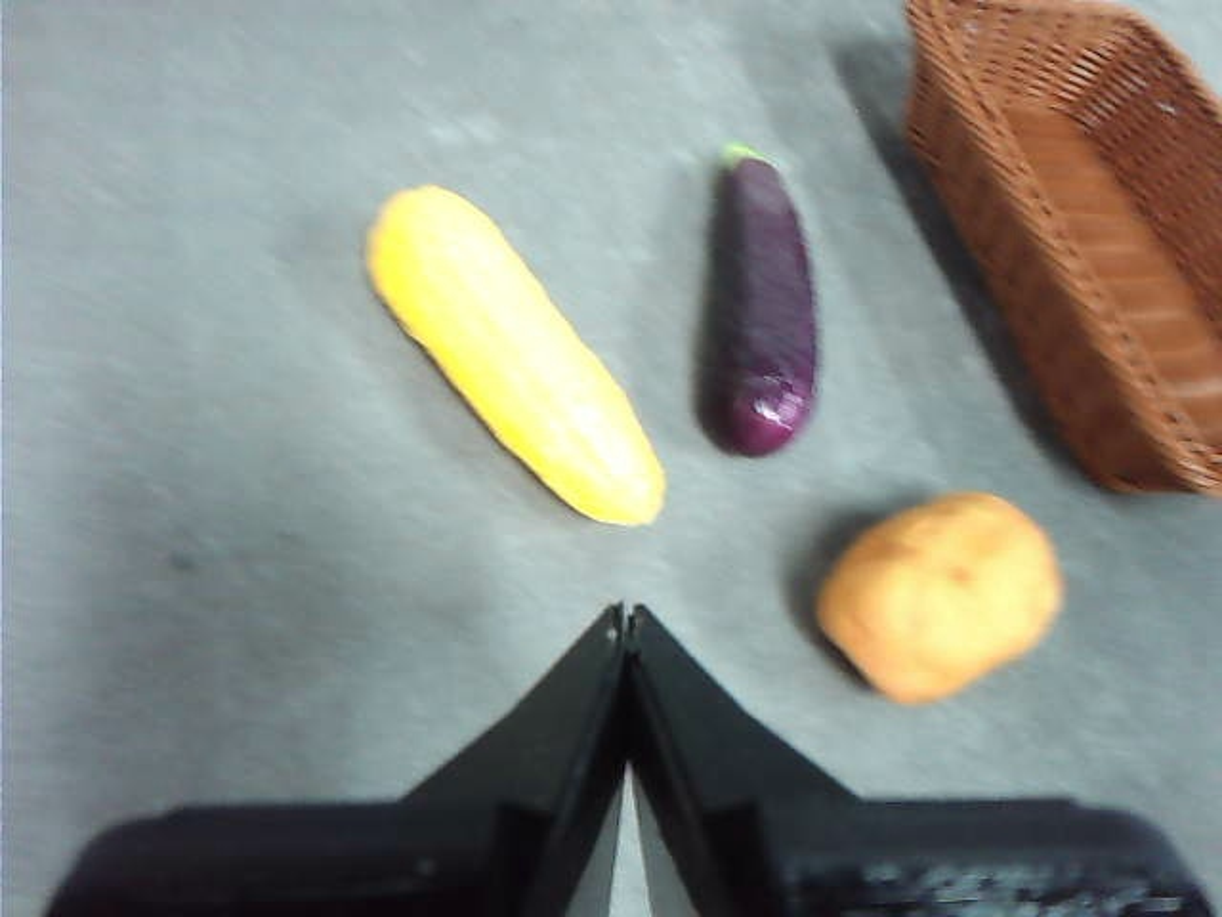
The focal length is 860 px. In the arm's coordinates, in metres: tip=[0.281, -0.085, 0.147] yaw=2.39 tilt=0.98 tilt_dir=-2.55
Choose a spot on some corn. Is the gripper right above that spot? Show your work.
Corn: at (512, 350)
Spot straight below the gripper: (473, 814)
Error right in the picture ≈ -0.007 m, after correcting for the viewing angle (in raw pixels, the point is right of the landing spot)
Error up in the picture ≈ 0.129 m
Picture right, in the arm's axes = (cos(yaw), sin(yaw)) = (cos(2.39), sin(2.39)) = (-0.731, 0.683)
Picture up, in the arm's axes = (-sin(yaw), cos(yaw)) = (-0.683, -0.731)
Move = error right × picture right + error up × picture up = -0.007 × (-0.731, 0.683) + 0.129 × (-0.683, -0.731) = (-0.083, -0.099) m
Target = tip + move = (0.281, -0.085) + (-0.083, -0.099) = (0.198, -0.184) m
Distance to move = √((-0.083)² + (-0.099)²) = 0.129 m
Lined up (within 0.02 m)? 0.129 ≥ 0.02, so no
